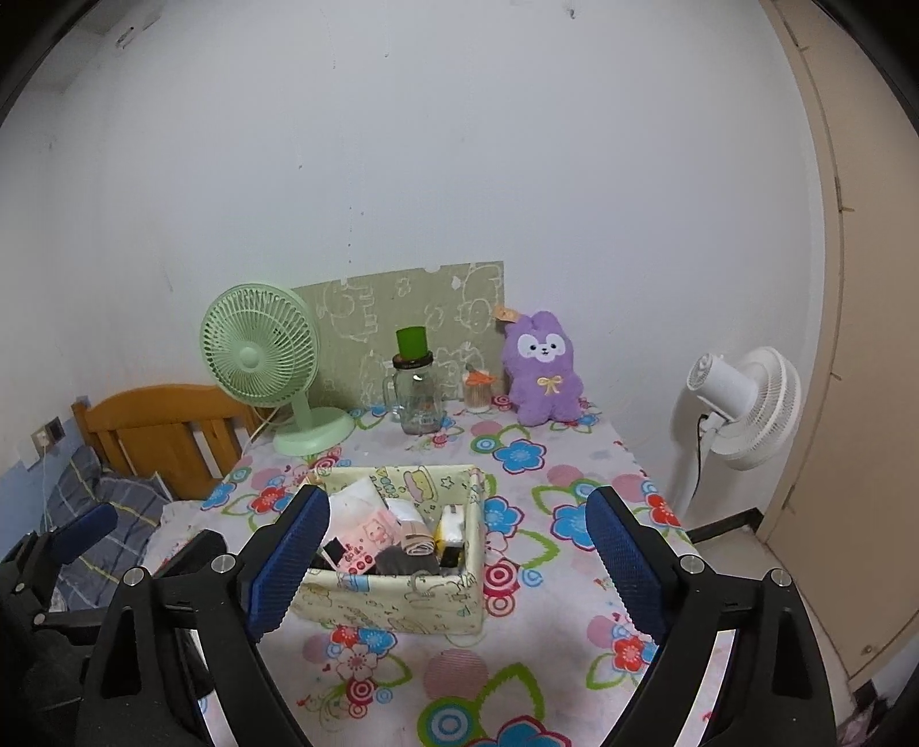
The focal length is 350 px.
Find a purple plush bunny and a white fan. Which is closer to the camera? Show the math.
Purple plush bunny: at (537, 356), depth ≈ 61.8 cm
White fan: at (754, 400), depth ≈ 55.2 cm
Depths: 55.2 < 61.8
Closer to the camera: white fan
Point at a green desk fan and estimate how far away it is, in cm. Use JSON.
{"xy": [259, 341], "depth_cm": 46.8}
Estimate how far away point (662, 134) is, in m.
0.523
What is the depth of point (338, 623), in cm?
27.6
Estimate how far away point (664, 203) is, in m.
0.591
